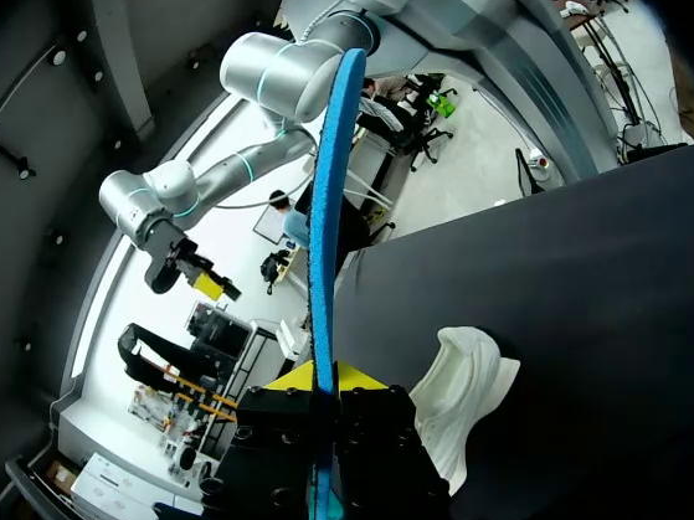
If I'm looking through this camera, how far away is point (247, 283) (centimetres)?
Approximately 290.7 centimetres.

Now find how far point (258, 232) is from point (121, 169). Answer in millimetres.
Approximately 1939 millimetres.

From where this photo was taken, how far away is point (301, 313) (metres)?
Approximately 3.115 metres.

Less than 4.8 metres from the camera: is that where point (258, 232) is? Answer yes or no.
Yes.

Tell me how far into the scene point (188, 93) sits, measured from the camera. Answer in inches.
Approximately 94.9 inches.

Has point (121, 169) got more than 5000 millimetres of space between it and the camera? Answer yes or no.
No.

